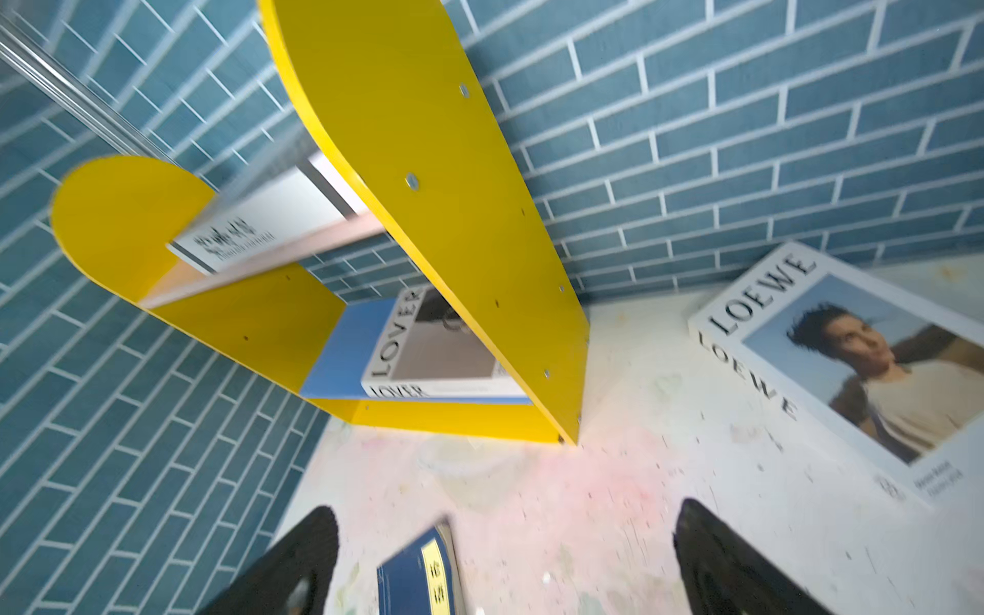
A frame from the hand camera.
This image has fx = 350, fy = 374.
The gap from the gripper tips to the LOVER book near column 436, row 356 is around 39 cm.
